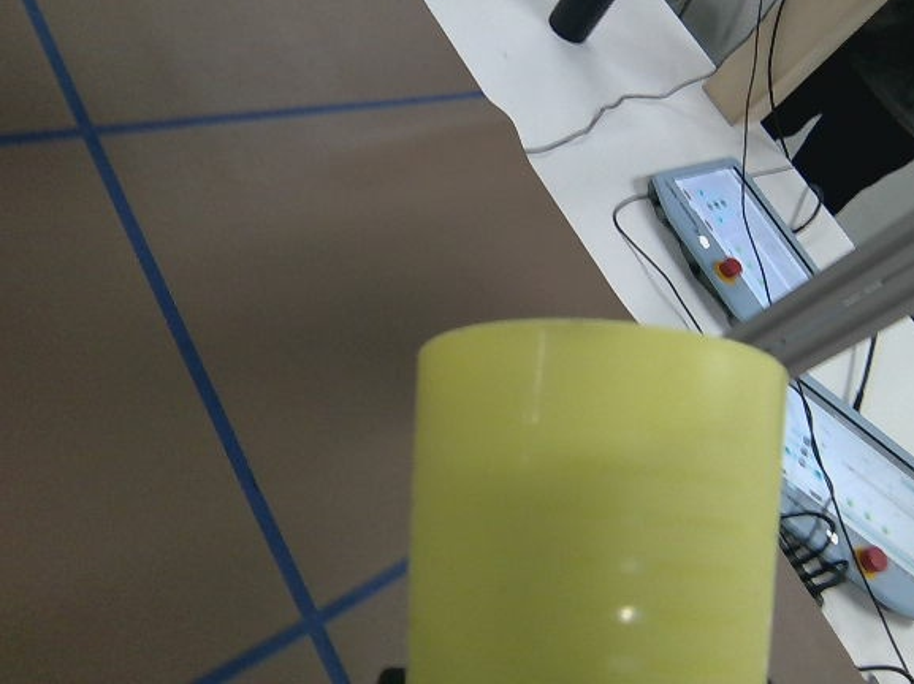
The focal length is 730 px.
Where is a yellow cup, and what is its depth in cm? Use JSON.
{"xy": [599, 458], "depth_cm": 10.2}
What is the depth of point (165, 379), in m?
0.487
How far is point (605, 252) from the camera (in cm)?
92.7
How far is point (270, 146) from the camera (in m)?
0.628
